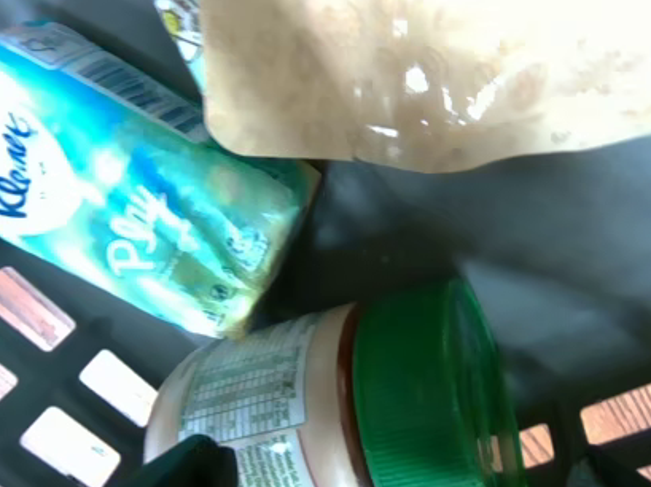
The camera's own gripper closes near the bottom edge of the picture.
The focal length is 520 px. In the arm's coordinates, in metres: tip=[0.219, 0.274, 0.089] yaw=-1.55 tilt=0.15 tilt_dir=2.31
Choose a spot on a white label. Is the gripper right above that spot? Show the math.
White label: pixel (247, 390)
Where the gripper would land: (402, 418)
Error right in the picture ≈ -0.038 m
Error up in the picture ≈ -0.006 m (measured in the arm's xy plane; from this camera angle, the point appears above the landing spot)
Picture right, in the arm's axes = (cos(yaw), sin(yaw)) = (cos(-1.55), sin(-1.55)) = (0.021, -1.000)
Picture up, in the arm's axes = (-sin(yaw), cos(yaw)) = (1.000, 0.021)
Move = error right × picture right + error up × picture up = -0.038 × (0.021, -1.000) + (-0.006) × (1.000, 0.021) = (-0.007, 0.038) m
Goal = tip + move = (0.219, 0.274) + (-0.007, 0.038) = (0.212, 0.312) m
Distance to move = √((-0.007)² + 0.038²) = 0.039 m
Lined up (within 0.02 m)? 0.039 ≥ 0.02, so no
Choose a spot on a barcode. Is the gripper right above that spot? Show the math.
Barcode: pixel (105, 72)
Where the gripper would land: (402, 418)
Error right in the picture ≈ -0.073 m
Error up in the picture ≈ 0.059 m
Picture right, in the arm's axes = (cos(yaw), sin(yaw)) = (cos(-1.55), sin(-1.55)) = (0.021, -1.000)
Picture up, in the arm's axes = (-sin(yaw), cos(yaw)) = (1.000, 0.021)
Move = error right × picture right + error up × picture up = -0.073 × (0.021, -1.000) + 0.059 × (1.000, 0.021) = (0.057, 0.074) m
Goal = tip + move = (0.219, 0.274) + (0.057, 0.074) = (0.276, 0.348) m
Distance to move = √(0.057² + 0.074²) = 0.093 m
Lined up (within 0.02 m)? 0.093 ≥ 0.02, so no
